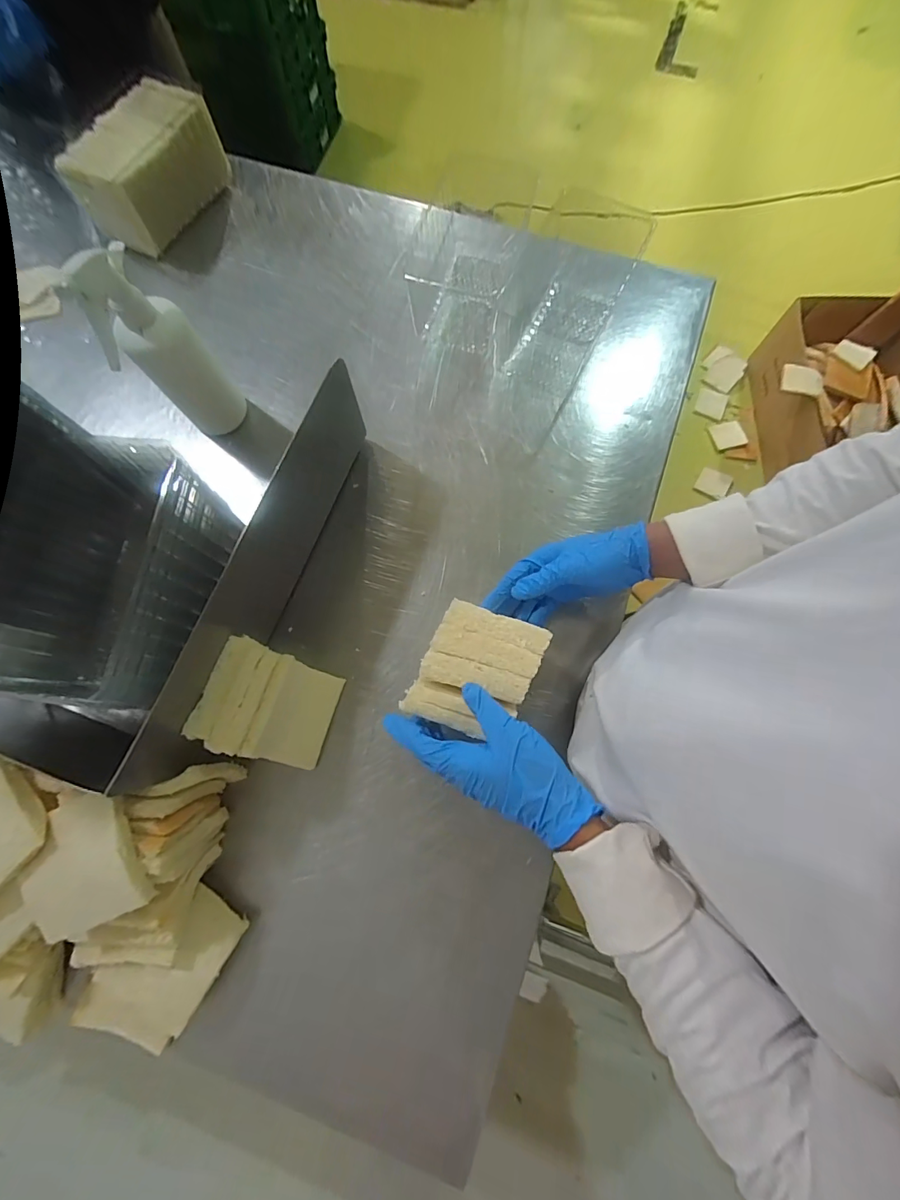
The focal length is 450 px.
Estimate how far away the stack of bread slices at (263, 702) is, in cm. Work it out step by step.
Edge pixels: (205, 684), (326, 737)
Actual span: about 12.9 cm
Span in pixels = sqrt((326 - 205)^2 + (737 - 684)^2) = 132 px
Depth = focal length * actual span / span in pixels = 450 * 12.9 / 132 = 44.0 cm
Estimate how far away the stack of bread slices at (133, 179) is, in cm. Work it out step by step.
Edge pixels: (91, 219), (207, 110)
Actual span: about 21.6 cm
Span in pixels = sqrt((207 - 91)^2 + (219 - 110)^2) = 159 px
Depth = focal length * actual span / span in pixels = 450 * 21.6 / 159 = 61.1 cm
